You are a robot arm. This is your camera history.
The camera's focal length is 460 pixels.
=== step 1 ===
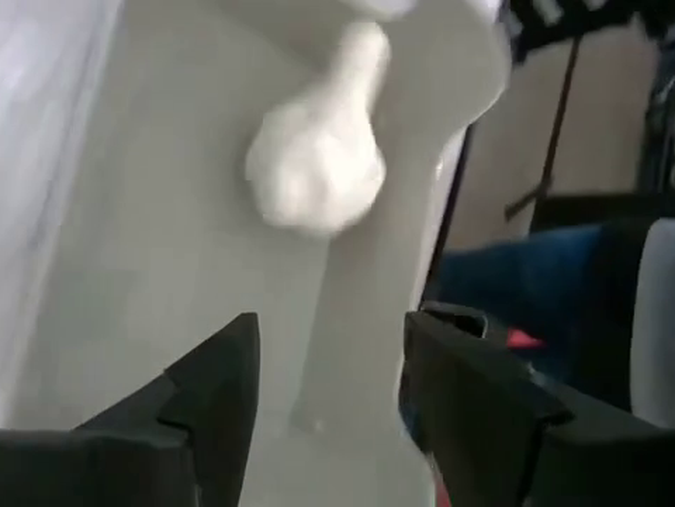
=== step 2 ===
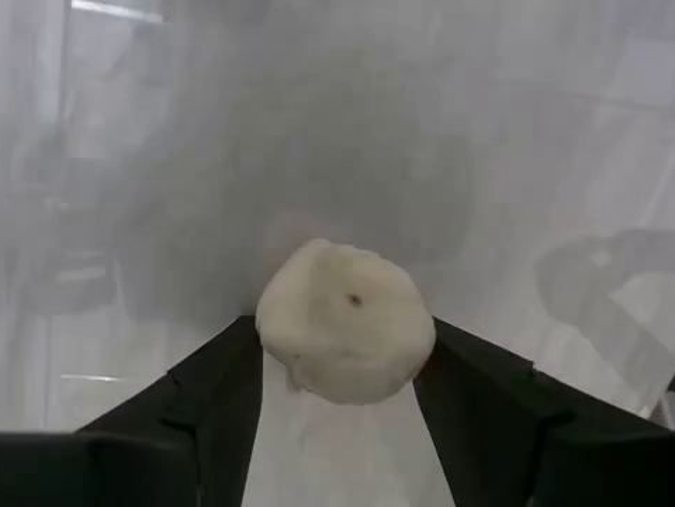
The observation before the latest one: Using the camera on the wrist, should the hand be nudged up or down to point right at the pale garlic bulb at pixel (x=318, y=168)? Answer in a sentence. For the fingers to point right at the pale garlic bulb at pixel (x=318, y=168), the wrist-cam view says move up.
